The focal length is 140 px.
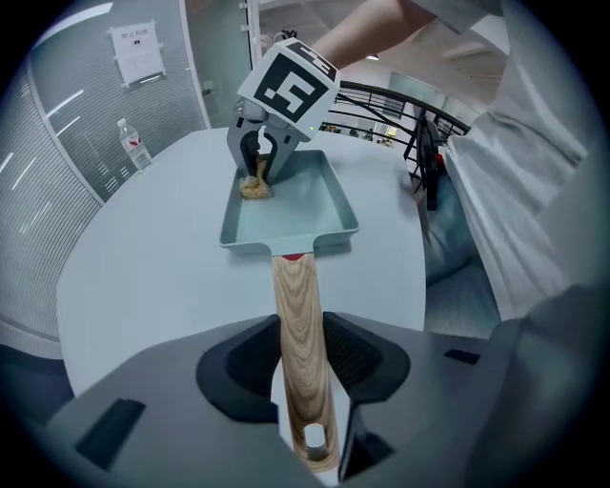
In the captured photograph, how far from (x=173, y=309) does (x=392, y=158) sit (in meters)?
0.568

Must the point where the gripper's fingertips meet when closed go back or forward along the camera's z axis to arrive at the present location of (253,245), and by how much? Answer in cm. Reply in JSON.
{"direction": "forward", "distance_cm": 4.8}

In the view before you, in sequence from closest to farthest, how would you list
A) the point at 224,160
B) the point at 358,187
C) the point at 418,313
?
1. the point at 418,313
2. the point at 358,187
3. the point at 224,160

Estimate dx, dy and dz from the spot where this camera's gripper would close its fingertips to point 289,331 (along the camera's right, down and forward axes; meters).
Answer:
(-0.018, 0.018, -0.003)

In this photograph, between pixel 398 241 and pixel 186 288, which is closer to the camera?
pixel 186 288

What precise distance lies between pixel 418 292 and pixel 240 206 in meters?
0.292

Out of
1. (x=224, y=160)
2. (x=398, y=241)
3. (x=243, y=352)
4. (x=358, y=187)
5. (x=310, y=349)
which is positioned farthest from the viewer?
(x=224, y=160)

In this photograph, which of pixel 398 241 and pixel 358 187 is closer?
pixel 398 241

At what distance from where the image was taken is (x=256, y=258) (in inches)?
7.03

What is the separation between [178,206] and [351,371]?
1.172 ft

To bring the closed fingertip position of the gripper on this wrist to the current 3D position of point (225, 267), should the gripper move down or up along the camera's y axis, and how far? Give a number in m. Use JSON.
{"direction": "up", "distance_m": 0.024}

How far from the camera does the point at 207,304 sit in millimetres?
145

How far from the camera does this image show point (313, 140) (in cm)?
36.6

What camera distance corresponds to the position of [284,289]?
12.7cm

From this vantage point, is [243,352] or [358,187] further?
[358,187]

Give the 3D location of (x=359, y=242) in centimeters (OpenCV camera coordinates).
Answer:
(8.2, -0.2, 19.3)

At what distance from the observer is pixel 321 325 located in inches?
4.26

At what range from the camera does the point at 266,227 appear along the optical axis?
201mm

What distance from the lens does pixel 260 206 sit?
0.729 feet

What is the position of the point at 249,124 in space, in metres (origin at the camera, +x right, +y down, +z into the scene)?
(-0.068, -0.156, 0.148)

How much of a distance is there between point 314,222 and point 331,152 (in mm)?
243

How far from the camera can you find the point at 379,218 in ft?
0.716

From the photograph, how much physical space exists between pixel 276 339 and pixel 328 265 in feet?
0.341

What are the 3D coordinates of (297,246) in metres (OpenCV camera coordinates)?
(-0.004, 0.002, 0.145)

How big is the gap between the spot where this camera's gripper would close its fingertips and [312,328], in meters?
0.016

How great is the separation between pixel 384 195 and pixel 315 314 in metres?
0.254

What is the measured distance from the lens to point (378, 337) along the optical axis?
0.063 meters
